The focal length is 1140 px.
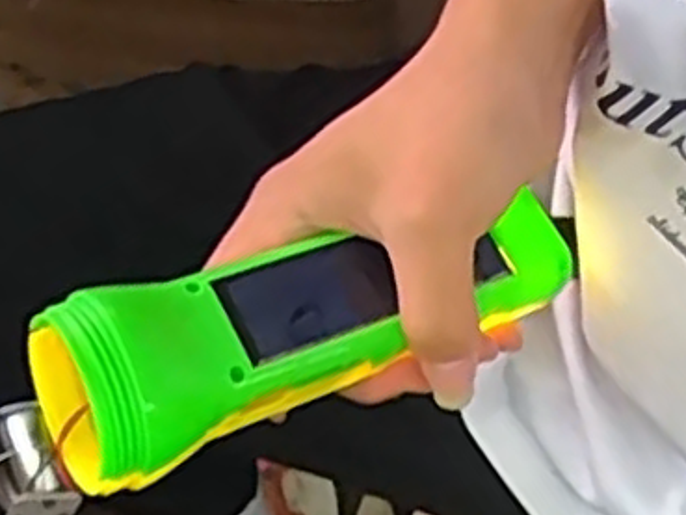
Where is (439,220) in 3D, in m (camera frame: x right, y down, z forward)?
(0.027, -0.010, 0.317)

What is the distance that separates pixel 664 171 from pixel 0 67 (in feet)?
2.608

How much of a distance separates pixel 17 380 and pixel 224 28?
0.971 ft

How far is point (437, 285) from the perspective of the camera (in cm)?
31.8

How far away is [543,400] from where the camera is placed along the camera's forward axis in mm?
441

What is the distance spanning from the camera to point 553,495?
0.459m

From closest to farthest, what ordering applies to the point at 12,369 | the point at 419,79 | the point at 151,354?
the point at 151,354, the point at 419,79, the point at 12,369

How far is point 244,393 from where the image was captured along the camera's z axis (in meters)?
0.304

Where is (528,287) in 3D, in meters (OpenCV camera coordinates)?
(0.058, 0.009, 0.357)

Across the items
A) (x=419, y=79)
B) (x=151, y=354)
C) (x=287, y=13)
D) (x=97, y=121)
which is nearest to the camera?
(x=151, y=354)

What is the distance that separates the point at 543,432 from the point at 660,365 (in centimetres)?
6.8

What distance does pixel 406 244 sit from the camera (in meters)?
0.317

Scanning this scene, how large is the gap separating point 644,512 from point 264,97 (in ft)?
0.869

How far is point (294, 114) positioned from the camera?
0.564m

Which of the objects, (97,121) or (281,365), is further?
(97,121)

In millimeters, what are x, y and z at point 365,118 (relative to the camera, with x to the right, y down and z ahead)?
(7, -41, 338)

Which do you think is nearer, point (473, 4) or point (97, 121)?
point (473, 4)

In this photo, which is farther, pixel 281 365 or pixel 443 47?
pixel 443 47

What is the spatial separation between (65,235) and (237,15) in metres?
0.253

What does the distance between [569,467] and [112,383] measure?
0.212 m

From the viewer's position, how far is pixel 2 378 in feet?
2.159

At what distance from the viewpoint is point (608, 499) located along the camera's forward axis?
430 mm

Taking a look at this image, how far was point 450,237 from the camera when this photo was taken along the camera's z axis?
31.9cm
